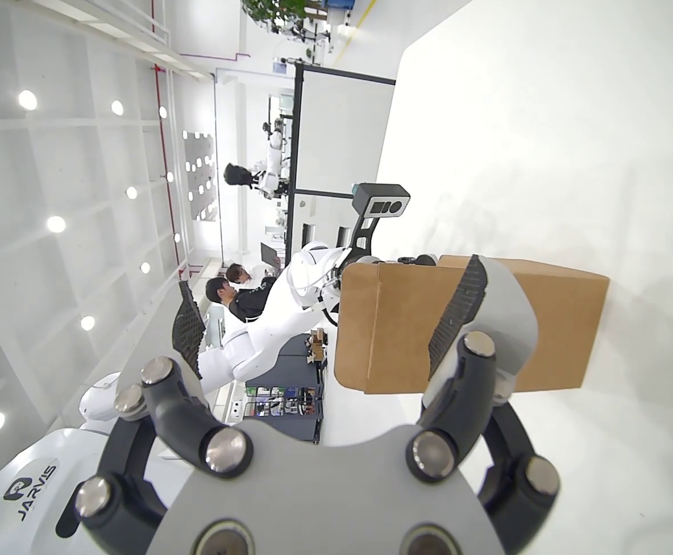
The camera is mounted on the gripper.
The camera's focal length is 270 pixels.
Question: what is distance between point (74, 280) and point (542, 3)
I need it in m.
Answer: 5.32 m.

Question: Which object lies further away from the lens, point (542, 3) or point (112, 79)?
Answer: Point (112, 79).

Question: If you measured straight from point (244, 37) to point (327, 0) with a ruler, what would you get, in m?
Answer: 2.05 m.

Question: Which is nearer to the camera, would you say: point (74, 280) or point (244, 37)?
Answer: Point (74, 280).

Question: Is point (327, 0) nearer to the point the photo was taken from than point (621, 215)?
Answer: No.

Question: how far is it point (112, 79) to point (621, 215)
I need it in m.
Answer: 6.21 m.

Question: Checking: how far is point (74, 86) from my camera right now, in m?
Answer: 3.46 m.

